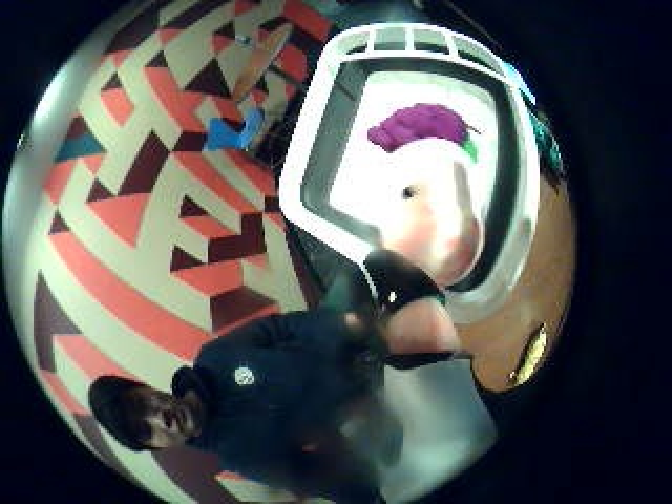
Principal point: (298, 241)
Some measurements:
Measure how far the surface at x=305, y=108 and the surface at x=322, y=99 are from each other.
1.4 inches.

is the surface at x=358, y=221 further away than 20 inches from cam
Reply YES or NO.
NO.

Please tell me the depth of the surface at x=368, y=198 as seen from the camera.
10.5 inches.

How far does the surface at x=368, y=198 sit from the surface at x=301, y=122?
7.2 inches.

Camera distance of the surface at x=305, y=108?
9.6 inches.

Checking: how far is the surface at x=301, y=122 from my camera right now?
10.0 inches.

